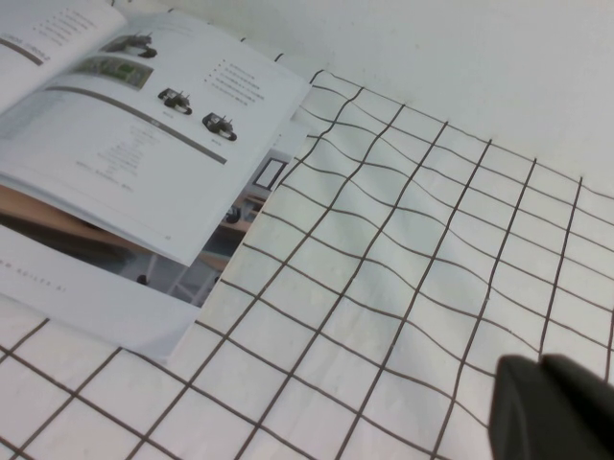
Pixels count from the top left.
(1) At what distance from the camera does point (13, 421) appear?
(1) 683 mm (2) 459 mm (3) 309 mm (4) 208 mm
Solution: 3
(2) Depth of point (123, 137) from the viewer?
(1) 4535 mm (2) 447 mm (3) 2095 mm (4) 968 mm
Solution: 2
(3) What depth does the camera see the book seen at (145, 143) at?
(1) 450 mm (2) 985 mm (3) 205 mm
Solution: 1
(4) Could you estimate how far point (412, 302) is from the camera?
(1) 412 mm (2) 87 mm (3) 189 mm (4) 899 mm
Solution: 1
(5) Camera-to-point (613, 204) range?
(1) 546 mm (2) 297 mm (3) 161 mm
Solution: 1
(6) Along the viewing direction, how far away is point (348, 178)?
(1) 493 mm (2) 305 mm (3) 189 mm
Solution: 1
